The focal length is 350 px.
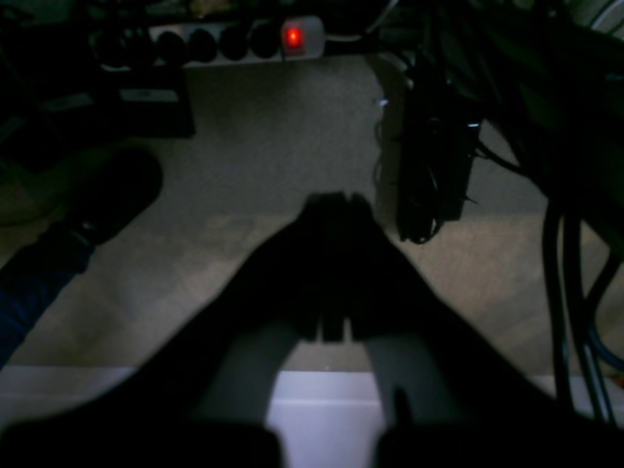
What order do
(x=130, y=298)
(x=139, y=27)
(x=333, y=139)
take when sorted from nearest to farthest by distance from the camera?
(x=139, y=27), (x=333, y=139), (x=130, y=298)

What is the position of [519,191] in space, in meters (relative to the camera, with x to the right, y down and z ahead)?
(0.460, -0.095, 0.762)

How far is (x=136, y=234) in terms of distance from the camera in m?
0.874

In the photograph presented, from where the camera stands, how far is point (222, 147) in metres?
0.725

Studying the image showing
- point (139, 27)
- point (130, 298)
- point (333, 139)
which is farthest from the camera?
point (130, 298)

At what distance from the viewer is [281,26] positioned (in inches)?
18.59

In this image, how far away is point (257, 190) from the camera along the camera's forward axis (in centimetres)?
77.5

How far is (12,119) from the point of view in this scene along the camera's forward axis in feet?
1.987

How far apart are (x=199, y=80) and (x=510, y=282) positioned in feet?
2.859

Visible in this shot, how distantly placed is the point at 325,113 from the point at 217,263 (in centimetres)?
47.0

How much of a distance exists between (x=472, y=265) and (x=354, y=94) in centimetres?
53.1

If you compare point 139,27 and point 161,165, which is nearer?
point 139,27

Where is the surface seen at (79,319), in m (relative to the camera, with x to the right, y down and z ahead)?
(-0.701, 0.259, 1.093)

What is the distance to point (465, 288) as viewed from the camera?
935 mm

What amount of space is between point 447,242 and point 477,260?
0.103 m

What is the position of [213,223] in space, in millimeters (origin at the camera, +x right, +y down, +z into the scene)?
(-228, -23, 835)

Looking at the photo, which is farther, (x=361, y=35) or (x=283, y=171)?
(x=283, y=171)

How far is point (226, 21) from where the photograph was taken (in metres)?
0.474

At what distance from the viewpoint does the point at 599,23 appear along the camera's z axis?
1.908ft

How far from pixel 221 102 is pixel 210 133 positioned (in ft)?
0.225

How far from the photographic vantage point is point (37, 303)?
0.587m

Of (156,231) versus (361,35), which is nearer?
(361,35)

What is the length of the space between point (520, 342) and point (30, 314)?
3.932 ft
